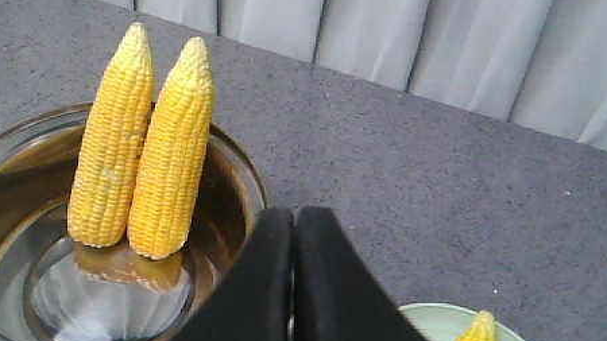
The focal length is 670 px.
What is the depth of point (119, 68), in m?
0.508
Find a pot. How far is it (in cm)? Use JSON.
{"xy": [47, 317], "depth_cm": 50.1}
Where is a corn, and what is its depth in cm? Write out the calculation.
Location: (99, 206)
Edge pixels: (90, 245), (138, 23)
Size in the image = √((138 − 90)² + (245 − 23)²) = 227 px
Real size ≈ 17.9 cm
Depth = focal length × real size ÷ size in the image = 670 × 17.9 ÷ 227 = 52.8 cm
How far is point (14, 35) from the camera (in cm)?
80.2
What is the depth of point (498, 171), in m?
0.730
